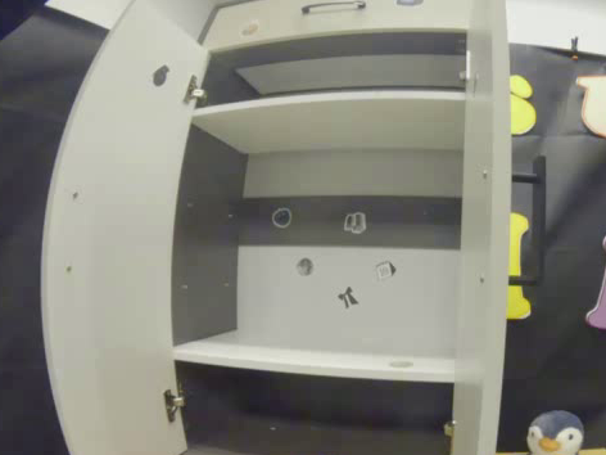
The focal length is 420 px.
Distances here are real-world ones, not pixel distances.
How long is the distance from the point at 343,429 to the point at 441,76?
84.0 centimetres

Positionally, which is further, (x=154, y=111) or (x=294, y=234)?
(x=294, y=234)

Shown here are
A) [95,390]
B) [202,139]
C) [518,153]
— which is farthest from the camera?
[518,153]

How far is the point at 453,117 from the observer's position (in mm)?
636

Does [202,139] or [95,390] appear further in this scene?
[202,139]

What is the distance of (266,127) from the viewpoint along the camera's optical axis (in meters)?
0.76

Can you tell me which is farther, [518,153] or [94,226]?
[518,153]

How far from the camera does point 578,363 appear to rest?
0.85 metres

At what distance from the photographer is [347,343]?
0.82m

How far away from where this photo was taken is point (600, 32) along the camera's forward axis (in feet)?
3.42

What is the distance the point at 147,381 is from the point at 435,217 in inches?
24.95

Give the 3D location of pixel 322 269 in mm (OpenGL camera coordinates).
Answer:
(41, -99, -861)

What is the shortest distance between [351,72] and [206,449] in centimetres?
85.2

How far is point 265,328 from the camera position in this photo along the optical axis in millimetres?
881

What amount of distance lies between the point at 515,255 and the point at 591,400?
528 millimetres

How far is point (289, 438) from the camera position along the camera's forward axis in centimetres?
70.1

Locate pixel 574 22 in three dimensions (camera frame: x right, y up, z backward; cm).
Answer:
(85.5, 92.2, -108.9)

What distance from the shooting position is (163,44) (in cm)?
58.6

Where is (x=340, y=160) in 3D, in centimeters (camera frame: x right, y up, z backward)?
(7.5, 16.7, -88.9)

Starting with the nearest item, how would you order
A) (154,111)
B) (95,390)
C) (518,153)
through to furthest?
(95,390) → (154,111) → (518,153)

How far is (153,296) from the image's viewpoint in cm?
62.7

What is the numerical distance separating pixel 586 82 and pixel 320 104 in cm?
92.4

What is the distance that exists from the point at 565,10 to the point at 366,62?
104.8 cm
